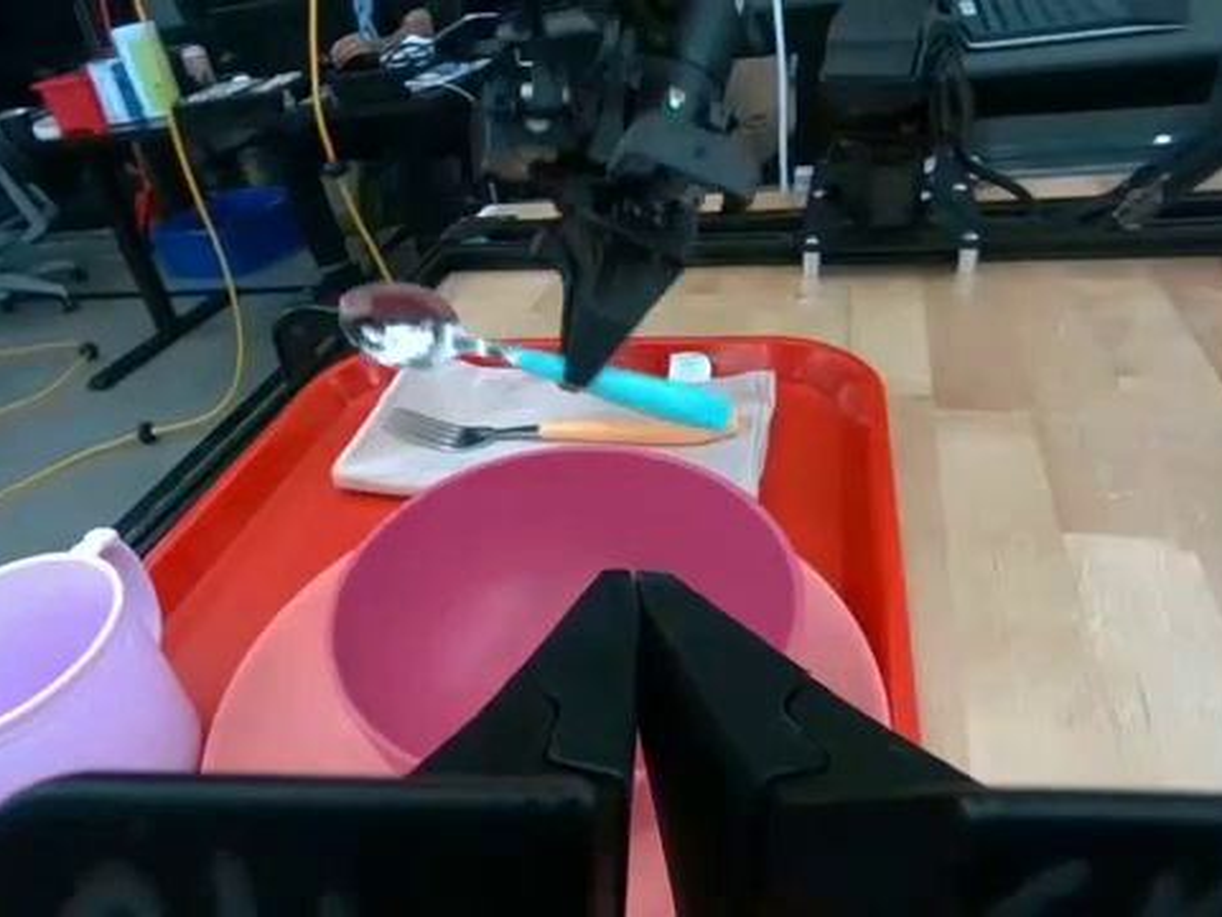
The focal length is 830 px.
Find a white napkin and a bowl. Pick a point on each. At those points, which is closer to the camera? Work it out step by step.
White napkin: pixel (462, 393), depth ≈ 51.9 cm
Bowl: pixel (474, 569), depth ≈ 31.7 cm
Depths: 31.7 < 51.9
Closer to the camera: bowl
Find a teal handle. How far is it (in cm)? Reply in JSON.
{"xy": [665, 398], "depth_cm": 41.7}
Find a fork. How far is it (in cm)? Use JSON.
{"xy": [416, 429], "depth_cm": 48.7}
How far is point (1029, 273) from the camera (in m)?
0.573
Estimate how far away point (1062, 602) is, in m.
0.333
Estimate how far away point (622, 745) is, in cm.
6.4
